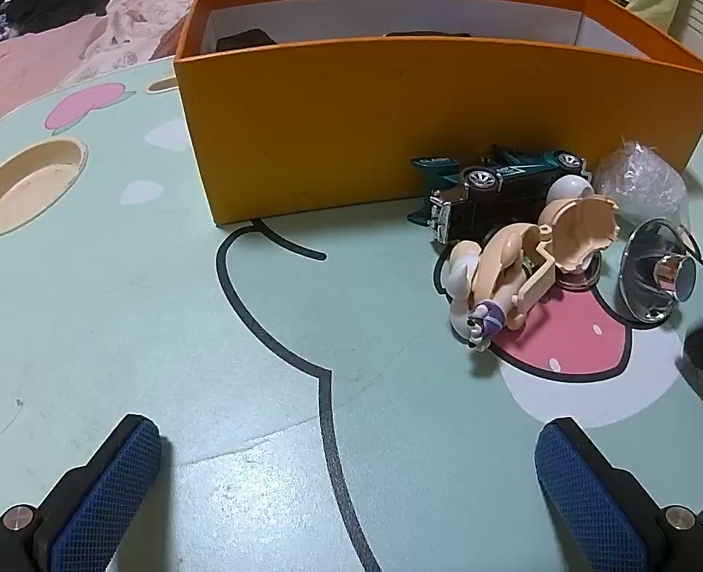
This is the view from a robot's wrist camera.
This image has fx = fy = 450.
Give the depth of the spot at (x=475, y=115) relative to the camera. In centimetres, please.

About 13.9cm.

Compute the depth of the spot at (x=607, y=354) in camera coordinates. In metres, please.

About 0.127m.

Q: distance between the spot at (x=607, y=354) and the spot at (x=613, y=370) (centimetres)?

About 0.6cm.

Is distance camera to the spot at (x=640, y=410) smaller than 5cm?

No.

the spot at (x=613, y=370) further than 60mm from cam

Yes.

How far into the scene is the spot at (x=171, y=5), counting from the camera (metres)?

About 0.691m.

